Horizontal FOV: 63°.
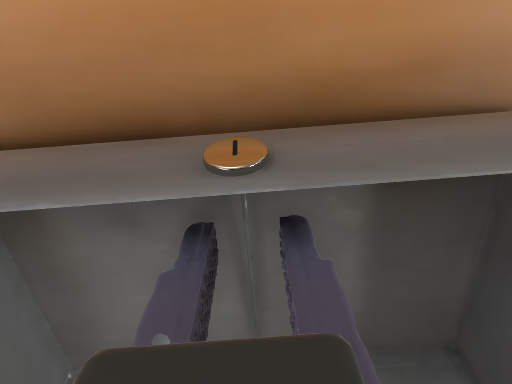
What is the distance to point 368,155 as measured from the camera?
138mm

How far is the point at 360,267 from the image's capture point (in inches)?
8.35

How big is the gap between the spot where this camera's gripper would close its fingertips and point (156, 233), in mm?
51

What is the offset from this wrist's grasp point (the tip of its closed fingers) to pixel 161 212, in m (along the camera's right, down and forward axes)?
(-0.039, -0.009, 0.020)

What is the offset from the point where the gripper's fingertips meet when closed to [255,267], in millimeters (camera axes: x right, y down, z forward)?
(3, 19, 42)

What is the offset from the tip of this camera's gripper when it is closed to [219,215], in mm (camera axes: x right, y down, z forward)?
(-14, -8, 23)

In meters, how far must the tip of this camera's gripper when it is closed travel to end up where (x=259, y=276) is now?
0.05

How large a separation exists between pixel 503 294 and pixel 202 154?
0.523 feet

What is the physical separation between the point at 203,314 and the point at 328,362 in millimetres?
83

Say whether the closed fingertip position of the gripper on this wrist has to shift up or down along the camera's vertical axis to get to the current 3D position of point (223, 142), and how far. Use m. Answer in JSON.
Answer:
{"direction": "up", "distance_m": 0.035}

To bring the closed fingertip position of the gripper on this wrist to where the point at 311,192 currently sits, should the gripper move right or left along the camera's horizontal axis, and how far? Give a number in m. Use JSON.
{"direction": "right", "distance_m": 0.028}

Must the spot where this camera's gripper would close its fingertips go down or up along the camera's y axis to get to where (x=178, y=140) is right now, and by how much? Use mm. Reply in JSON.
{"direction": "up", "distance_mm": 39}

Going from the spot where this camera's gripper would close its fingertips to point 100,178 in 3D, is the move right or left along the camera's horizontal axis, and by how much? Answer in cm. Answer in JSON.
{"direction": "left", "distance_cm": 4.8}

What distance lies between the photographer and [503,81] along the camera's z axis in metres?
0.16

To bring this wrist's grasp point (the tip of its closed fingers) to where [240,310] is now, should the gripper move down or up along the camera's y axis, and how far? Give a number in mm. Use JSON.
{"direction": "down", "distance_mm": 46}

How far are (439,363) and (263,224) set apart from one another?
146 mm

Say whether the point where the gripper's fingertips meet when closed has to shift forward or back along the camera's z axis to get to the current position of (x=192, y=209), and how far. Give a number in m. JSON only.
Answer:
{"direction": "forward", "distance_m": 0.020}

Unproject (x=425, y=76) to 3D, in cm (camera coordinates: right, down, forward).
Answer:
(6.5, -4.4, 16.1)

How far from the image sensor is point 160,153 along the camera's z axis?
0.15 m

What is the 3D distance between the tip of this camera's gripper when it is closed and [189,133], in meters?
0.05
